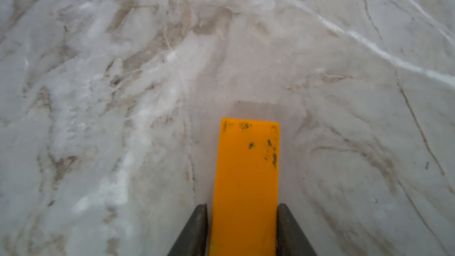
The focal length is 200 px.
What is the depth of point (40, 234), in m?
0.094
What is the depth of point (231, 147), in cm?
8.9
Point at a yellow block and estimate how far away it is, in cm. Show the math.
Pixel: (241, 252)
Edge pixels: (213, 200), (277, 202)
Apparent size = sqrt((277 - 213)^2 + (202 - 200)^2) = 64 px
Physical size: about 2.6 cm
Depth = focal length * physical size / apparent size = 200 * 2.6 / 64 = 8.1 cm
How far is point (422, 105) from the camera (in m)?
0.117
